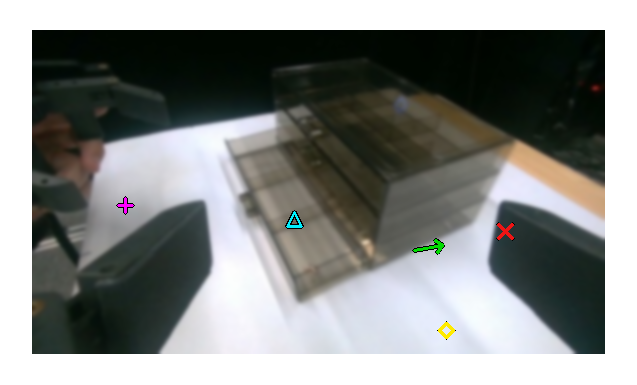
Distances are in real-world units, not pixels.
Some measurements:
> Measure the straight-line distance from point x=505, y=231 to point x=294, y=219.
23.1 cm or so.
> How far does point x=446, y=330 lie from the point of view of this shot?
Close to 22.6 cm.
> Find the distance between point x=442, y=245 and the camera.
That's 28.9 cm.
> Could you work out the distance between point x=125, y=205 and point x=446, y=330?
Best guess: 34.4 cm.
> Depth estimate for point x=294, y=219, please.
Approximately 30.2 cm.
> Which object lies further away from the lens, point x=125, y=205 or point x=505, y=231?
The more distant is point x=125, y=205.
